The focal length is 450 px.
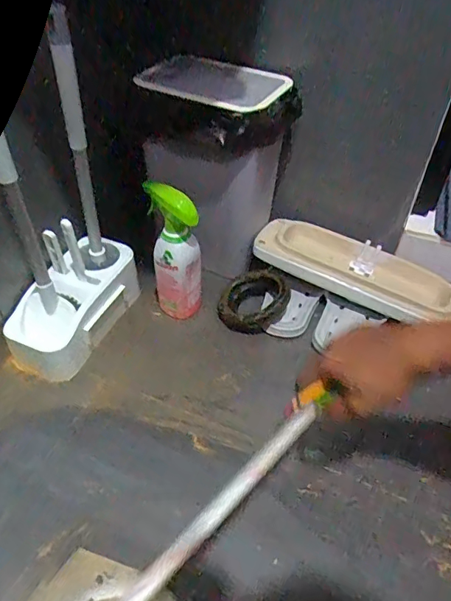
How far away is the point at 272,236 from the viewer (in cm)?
77.5

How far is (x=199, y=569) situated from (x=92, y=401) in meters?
0.268

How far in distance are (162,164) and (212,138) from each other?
0.122 meters

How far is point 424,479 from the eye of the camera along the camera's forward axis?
59.0 centimetres

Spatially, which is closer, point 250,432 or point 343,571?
point 343,571

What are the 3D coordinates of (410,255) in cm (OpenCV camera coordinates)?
(34.6, -8.5, 84.8)

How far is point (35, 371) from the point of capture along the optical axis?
0.676 m

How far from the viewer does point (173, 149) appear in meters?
0.681

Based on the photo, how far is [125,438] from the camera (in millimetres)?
623

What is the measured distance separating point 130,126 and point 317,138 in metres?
0.296

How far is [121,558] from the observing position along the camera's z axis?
0.518 metres

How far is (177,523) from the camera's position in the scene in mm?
550

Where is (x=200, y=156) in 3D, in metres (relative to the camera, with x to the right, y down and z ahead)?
(-0.036, -0.210, 0.662)

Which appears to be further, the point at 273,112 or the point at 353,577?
the point at 273,112

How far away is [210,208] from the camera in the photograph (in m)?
0.734

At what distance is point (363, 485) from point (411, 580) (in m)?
0.110

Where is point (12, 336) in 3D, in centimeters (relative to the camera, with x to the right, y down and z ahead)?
(-29.9, 5.1, 63.7)

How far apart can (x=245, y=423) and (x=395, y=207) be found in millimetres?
479

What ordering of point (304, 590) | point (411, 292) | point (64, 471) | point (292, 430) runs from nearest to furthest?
point (292, 430), point (304, 590), point (64, 471), point (411, 292)

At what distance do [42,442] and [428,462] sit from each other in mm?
518

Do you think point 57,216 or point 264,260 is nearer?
point 57,216

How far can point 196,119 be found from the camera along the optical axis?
61.7 cm

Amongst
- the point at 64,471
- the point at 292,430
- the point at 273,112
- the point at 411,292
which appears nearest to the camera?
the point at 292,430
